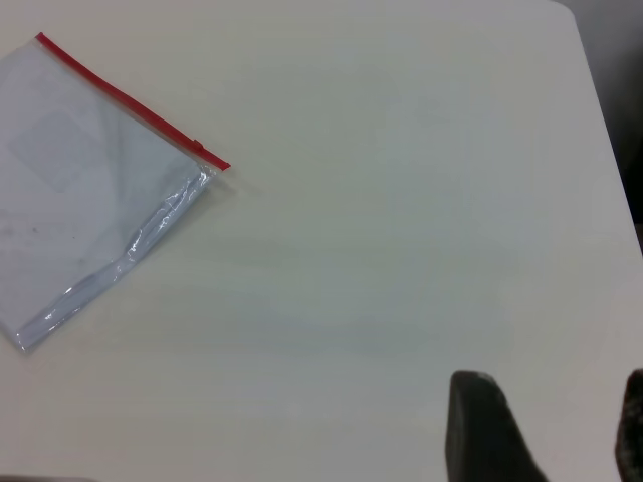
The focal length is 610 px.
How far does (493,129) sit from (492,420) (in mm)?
557

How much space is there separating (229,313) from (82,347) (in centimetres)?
11.9

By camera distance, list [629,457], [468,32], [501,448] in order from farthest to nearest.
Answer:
[468,32]
[629,457]
[501,448]

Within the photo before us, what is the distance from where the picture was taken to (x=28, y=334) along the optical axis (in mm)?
502

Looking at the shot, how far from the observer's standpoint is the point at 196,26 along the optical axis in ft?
2.277

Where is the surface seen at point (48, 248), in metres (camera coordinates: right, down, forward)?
(-0.235, 0.002, 0.542)

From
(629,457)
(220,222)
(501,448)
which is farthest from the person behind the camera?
(220,222)

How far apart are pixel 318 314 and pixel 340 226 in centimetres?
9.0

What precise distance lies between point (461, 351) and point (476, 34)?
1.253 ft

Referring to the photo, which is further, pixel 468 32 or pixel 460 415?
pixel 468 32

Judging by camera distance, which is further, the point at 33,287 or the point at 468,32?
the point at 468,32

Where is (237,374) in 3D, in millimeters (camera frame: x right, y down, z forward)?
(-62, 101, 484)

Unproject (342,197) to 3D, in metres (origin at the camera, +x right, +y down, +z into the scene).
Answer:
(0.024, -0.046, 0.572)

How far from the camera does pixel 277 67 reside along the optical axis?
2.165ft

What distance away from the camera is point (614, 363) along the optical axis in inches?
19.27

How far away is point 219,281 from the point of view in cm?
52.6

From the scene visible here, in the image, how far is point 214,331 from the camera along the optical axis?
1.647ft

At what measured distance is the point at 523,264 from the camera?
536 mm

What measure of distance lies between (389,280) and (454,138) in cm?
17.7

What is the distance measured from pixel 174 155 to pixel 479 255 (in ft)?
0.991

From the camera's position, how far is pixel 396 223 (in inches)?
21.93

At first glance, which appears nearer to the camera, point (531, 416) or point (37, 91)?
point (531, 416)

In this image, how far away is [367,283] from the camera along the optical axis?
0.525 m
